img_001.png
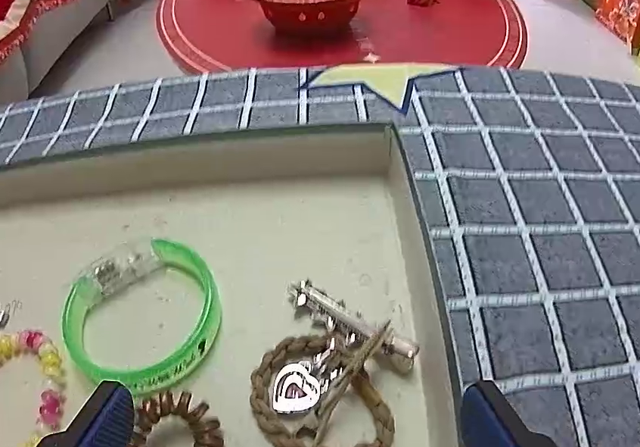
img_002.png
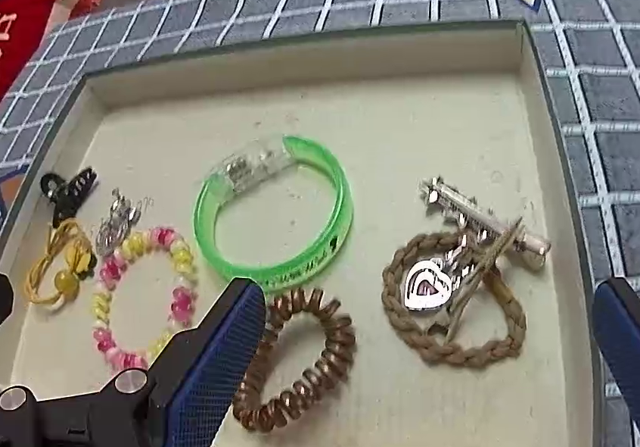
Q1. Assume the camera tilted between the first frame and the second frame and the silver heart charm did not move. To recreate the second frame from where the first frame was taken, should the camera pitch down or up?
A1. down

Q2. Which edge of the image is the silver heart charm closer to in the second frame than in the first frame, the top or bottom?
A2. top

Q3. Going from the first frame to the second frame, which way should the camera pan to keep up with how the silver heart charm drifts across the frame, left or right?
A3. right

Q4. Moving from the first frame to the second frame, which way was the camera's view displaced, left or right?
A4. left

